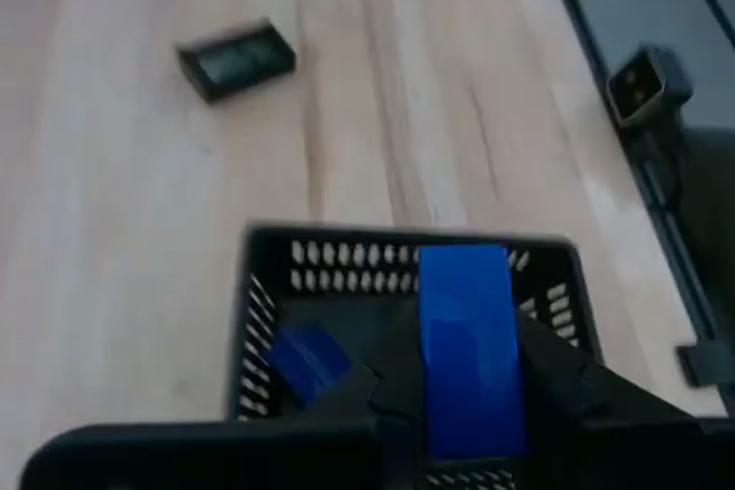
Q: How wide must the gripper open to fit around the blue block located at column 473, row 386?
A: 16 mm
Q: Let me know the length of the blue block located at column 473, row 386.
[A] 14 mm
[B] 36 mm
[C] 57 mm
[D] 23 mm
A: B
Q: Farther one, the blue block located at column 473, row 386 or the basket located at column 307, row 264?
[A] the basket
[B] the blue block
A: A
